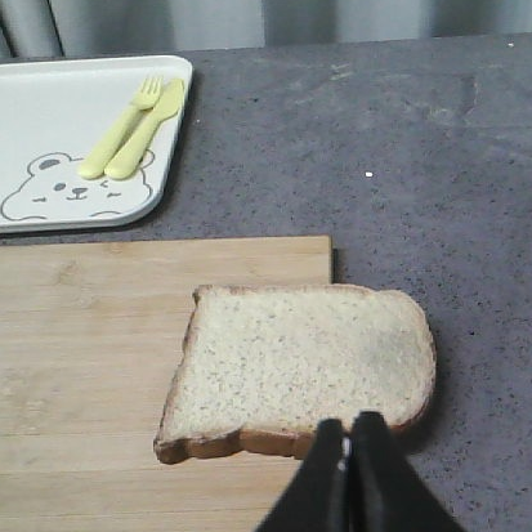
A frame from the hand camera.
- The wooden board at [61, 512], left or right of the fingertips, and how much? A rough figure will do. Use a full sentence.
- The side offset from the fingertips to the wooden board at [61, 512] works out to 5 inches left.
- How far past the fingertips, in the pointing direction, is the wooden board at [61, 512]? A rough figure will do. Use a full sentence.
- Depth-wise, along the approach, the wooden board at [61, 512] lies in front of the fingers by 6 inches.
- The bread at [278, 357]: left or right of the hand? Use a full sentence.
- To bring the tool in line with the bread at [278, 357], nudge it left.
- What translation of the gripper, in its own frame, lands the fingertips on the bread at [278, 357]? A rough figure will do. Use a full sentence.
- The fingertips will meet the bread at [278, 357] after a gripper-frame move of 2 inches left, 3 inches down and 8 inches forward.
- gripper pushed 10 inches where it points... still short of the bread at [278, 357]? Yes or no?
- no
